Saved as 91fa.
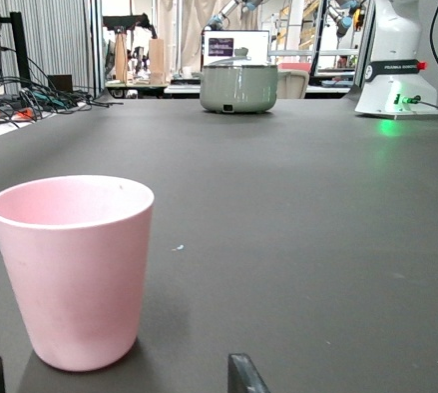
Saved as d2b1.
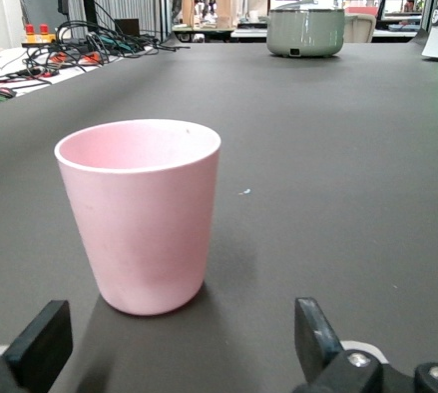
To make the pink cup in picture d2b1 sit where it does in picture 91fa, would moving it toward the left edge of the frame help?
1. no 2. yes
2
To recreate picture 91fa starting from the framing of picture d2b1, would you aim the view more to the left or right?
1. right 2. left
1
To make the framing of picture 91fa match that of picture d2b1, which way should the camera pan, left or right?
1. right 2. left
2
